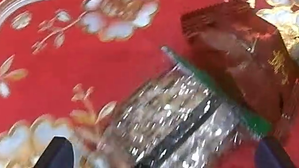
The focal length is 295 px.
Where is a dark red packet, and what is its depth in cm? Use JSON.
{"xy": [245, 57], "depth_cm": 13.0}
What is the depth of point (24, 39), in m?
0.159
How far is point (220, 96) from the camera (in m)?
0.130
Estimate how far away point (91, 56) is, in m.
0.157
